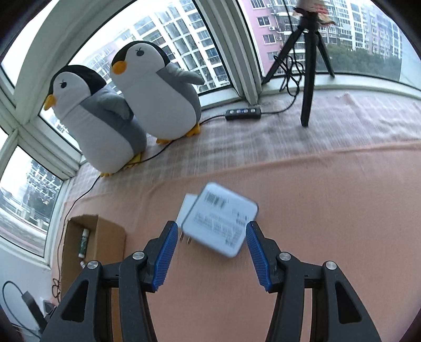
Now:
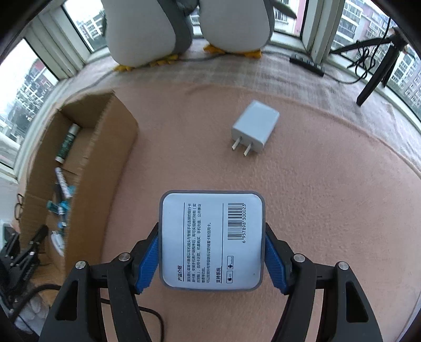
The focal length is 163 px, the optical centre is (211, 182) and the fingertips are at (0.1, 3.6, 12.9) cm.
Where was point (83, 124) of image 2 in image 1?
[91, 228]
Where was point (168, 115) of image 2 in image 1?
[141, 218]
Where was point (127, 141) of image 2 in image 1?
[120, 242]
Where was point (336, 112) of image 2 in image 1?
[276, 156]
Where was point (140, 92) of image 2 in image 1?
[121, 200]
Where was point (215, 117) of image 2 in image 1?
[169, 213]
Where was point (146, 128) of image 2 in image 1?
[130, 231]
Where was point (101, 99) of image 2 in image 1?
[93, 217]
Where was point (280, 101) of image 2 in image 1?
[216, 178]
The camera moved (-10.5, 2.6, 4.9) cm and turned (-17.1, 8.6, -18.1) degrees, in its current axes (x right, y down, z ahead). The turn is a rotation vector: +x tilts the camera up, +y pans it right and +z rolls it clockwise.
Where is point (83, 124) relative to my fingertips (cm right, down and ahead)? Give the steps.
Match in image 1: (91, 228)
Lens distortion: too large to triangulate
Estimated depth ≈ 19.5 cm
Right of the camera ≈ -21.2 cm
Down from the camera ≈ -9.6 cm
Offset = (right, down, depth) − fingertips = (-21.2, -9.6, 19.5) − (0.1, 3.6, 12.9) = (-21.3, -13.2, 6.6) cm
Between the fingers? no
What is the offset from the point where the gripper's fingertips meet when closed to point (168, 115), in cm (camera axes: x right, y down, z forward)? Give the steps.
Match in image 1: (141, 218)
Lens distortion: too large to triangulate
Estimated depth ≈ 19.0 cm
Right of the camera ≈ -5.5 cm
Down from the camera ≈ -8.5 cm
Offset = (right, down, depth) − fingertips = (-5.5, -8.5, 19.0) − (0.1, 3.6, 12.9) = (-5.6, -12.1, 6.1) cm
Between the fingers? no
